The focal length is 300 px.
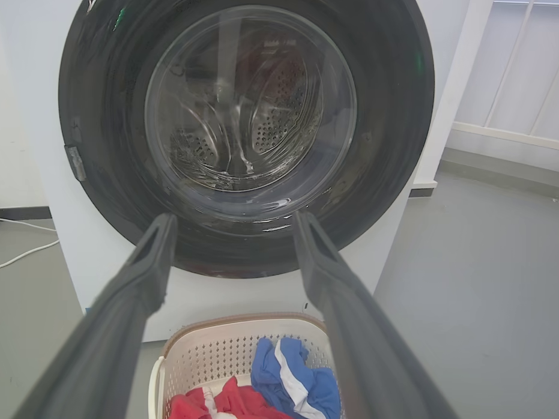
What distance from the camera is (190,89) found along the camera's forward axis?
1.319 ft

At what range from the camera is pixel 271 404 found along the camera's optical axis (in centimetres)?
50.8

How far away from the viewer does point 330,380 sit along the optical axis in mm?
481

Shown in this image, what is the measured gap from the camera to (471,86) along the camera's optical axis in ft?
5.557

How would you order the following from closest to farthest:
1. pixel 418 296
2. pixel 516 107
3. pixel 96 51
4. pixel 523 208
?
pixel 96 51 < pixel 418 296 < pixel 523 208 < pixel 516 107

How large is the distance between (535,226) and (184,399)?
142.6 cm

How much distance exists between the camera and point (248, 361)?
0.568m

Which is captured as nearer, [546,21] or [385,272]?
[385,272]

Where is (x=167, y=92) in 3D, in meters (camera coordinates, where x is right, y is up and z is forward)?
(-0.155, 0.162, 0.388)

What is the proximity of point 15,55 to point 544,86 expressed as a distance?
6.873 ft

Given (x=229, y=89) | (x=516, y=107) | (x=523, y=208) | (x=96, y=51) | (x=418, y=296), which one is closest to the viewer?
(x=96, y=51)

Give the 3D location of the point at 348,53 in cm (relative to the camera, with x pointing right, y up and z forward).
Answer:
(8.6, 19.8, 37.8)

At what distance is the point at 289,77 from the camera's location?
0.427 metres

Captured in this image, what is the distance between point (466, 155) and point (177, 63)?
188.4 centimetres

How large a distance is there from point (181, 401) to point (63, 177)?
0.359 metres

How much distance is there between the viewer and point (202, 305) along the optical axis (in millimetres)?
579

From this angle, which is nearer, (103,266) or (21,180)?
(103,266)

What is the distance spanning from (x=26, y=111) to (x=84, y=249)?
0.225m

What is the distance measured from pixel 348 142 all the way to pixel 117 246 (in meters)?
0.402

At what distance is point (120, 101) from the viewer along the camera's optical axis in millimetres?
349

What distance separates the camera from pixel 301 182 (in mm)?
522

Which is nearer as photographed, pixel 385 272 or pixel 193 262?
pixel 193 262

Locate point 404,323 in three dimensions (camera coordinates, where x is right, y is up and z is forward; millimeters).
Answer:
(306, -282, 773)
